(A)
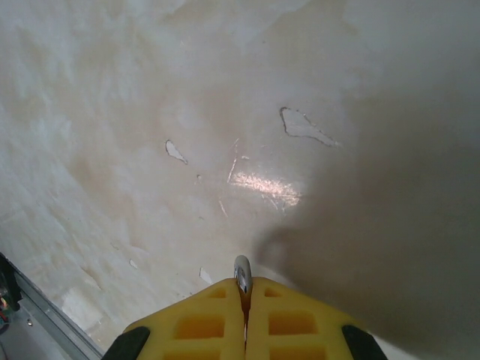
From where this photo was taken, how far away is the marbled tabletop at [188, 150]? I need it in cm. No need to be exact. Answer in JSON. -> {"answer_cm": 11}
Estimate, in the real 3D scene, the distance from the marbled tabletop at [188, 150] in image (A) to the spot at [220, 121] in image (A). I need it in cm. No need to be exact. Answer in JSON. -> {"answer_cm": 2}
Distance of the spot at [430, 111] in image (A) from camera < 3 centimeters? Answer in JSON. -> {"answer": false}
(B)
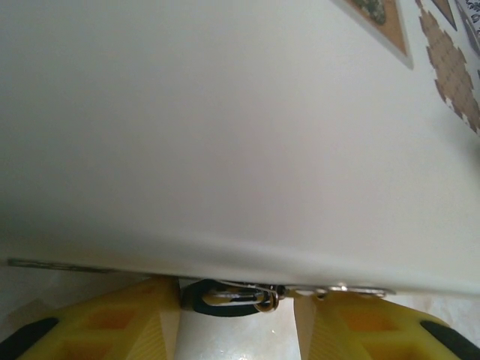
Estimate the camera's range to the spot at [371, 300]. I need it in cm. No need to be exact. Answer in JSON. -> {"answer_cm": 7}
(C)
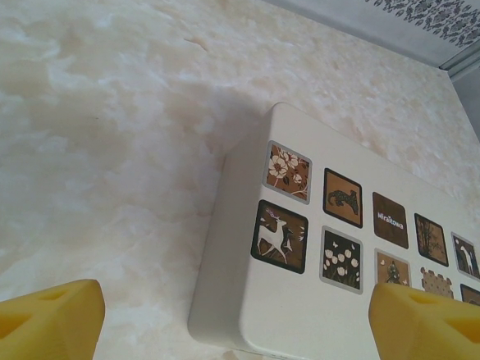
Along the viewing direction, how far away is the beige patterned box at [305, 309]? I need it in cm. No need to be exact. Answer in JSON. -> {"answer_cm": 19}
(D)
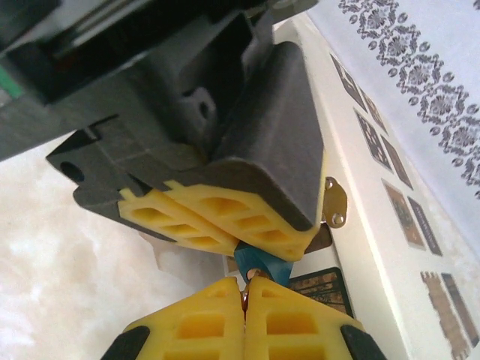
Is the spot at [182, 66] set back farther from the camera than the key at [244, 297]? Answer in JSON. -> {"answer": false}
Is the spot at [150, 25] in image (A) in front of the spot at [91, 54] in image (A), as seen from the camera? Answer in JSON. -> {"answer": true}
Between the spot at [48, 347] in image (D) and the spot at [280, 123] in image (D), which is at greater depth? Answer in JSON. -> {"answer": "spot at [48, 347] in image (D)"}
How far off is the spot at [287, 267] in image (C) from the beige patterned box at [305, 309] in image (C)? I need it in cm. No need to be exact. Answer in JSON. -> {"answer_cm": 3}
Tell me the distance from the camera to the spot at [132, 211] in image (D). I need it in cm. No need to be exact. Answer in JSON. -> {"answer_cm": 8}
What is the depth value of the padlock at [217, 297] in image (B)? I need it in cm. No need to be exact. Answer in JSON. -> {"answer_cm": 9}
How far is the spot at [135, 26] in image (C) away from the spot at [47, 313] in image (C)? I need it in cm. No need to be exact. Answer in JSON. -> {"answer_cm": 32}
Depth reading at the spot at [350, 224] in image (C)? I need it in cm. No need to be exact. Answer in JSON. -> {"answer_cm": 24}
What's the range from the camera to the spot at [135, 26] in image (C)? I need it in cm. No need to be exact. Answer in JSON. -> {"answer_cm": 32}
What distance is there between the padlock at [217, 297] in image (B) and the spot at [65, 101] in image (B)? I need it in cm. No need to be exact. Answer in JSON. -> {"answer_cm": 7}
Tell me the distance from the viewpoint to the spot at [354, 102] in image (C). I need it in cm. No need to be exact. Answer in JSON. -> {"answer_cm": 47}
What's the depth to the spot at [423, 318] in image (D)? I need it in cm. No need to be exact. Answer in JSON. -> {"answer_cm": 12}
